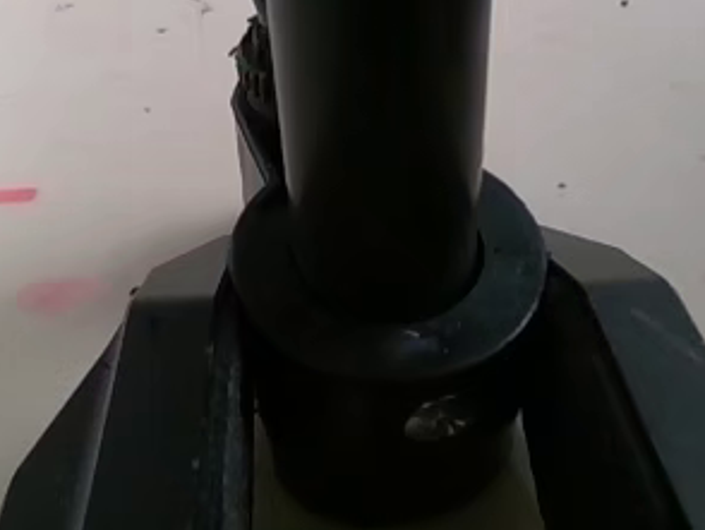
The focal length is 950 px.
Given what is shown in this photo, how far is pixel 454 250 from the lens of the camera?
7.5 cm

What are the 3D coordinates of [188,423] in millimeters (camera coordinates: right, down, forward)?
(-11, 11, 65)

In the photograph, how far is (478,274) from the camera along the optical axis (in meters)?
0.08

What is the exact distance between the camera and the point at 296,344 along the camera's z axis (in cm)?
7.6

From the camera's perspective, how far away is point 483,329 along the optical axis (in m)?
0.08

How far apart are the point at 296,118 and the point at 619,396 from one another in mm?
30

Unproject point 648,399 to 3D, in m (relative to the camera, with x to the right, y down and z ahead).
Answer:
(0.020, 0.009, 0.068)

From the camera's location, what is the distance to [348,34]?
0.204ft

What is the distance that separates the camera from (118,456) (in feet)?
0.21

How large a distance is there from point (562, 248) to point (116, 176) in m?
0.06

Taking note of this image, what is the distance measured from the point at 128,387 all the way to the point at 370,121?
26mm

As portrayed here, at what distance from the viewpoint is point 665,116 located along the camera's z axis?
13.7 cm

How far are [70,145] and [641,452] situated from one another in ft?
0.29

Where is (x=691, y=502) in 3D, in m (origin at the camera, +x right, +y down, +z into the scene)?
(0.022, 0.015, 0.063)

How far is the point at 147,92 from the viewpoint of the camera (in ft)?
0.44

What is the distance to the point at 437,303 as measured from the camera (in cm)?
7.7
